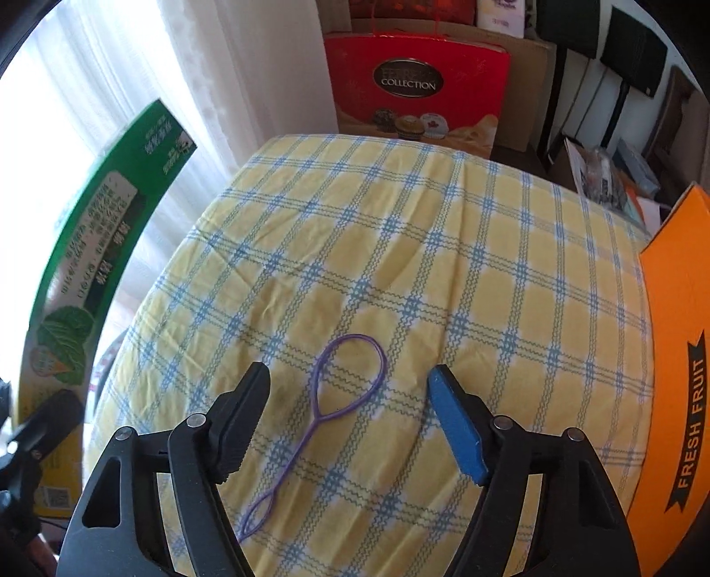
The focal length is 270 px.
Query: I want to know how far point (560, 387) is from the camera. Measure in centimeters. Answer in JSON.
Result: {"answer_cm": 10.4}
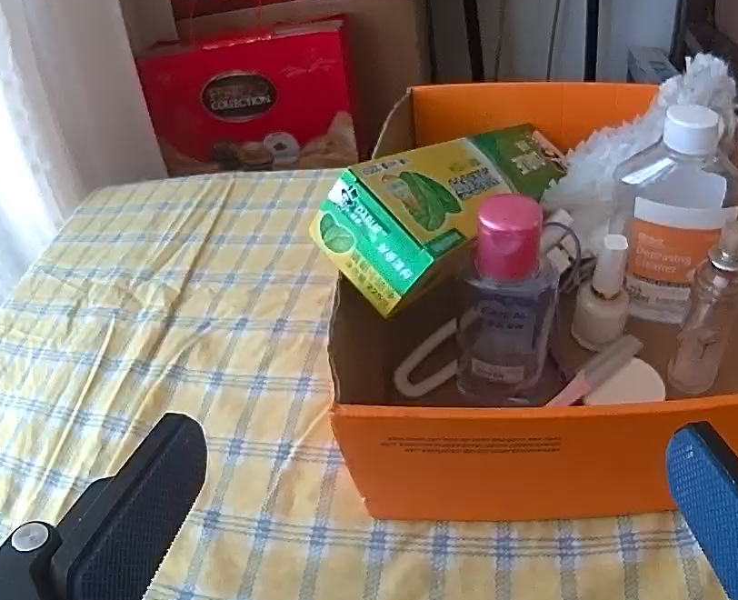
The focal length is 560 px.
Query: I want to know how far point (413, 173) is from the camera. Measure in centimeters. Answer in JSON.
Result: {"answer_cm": 25.5}
